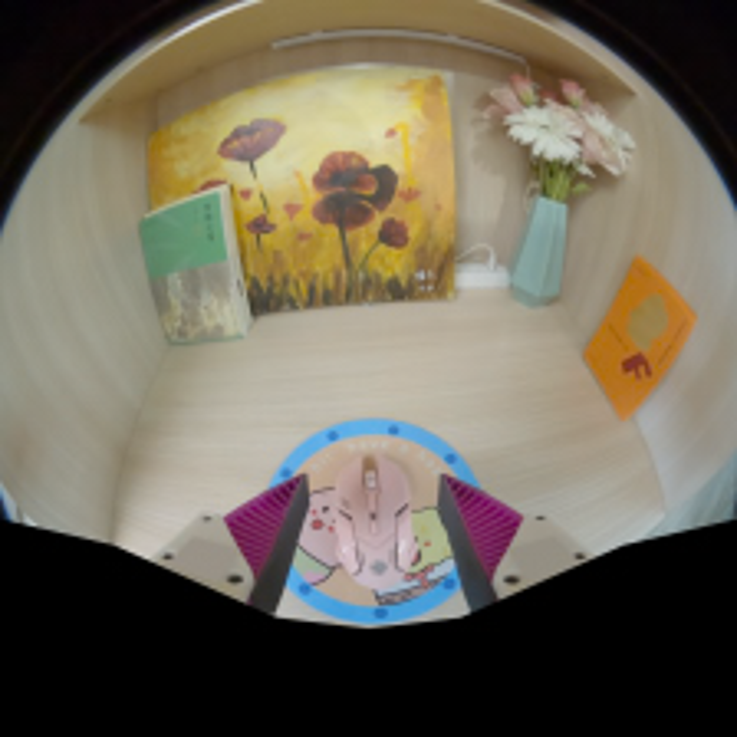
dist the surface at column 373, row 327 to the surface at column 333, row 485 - 0.24 meters
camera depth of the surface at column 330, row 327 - 0.43 meters
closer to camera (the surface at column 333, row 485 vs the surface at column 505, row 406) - the surface at column 333, row 485
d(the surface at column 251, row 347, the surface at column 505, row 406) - 0.36 meters
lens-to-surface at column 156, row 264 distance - 0.35 meters
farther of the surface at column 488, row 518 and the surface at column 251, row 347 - the surface at column 251, row 347
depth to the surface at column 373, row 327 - 0.42 meters
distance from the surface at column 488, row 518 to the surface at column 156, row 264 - 0.52 meters
